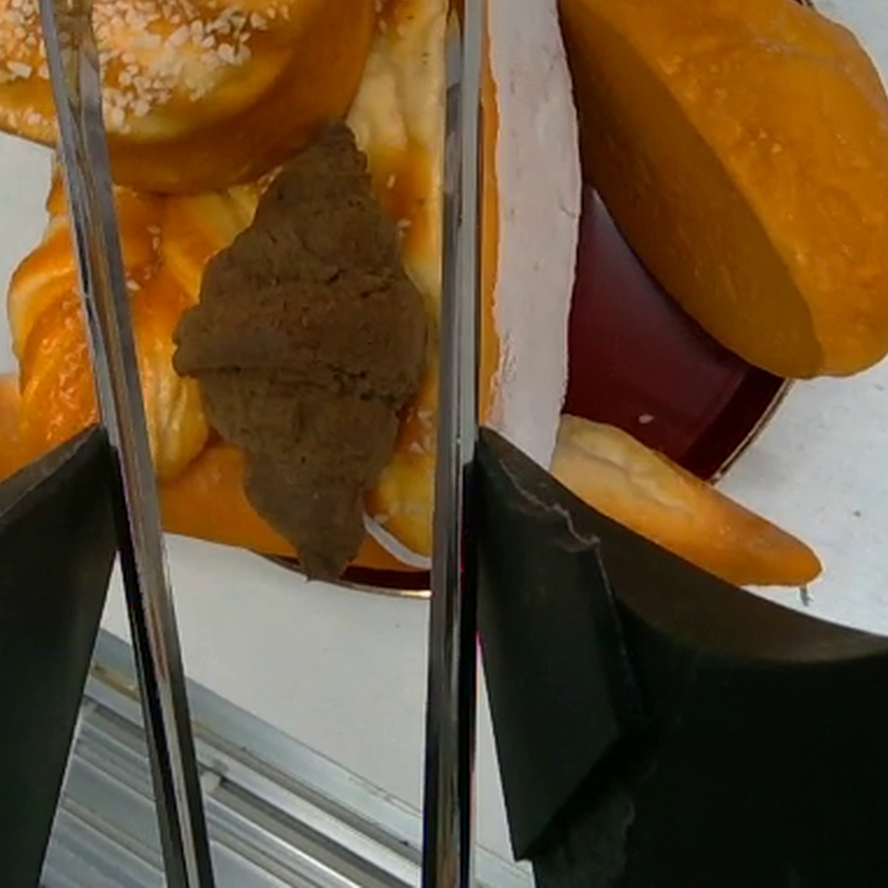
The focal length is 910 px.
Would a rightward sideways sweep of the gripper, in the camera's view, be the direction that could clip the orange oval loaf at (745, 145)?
yes
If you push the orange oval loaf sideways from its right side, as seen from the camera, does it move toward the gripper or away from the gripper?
toward the gripper
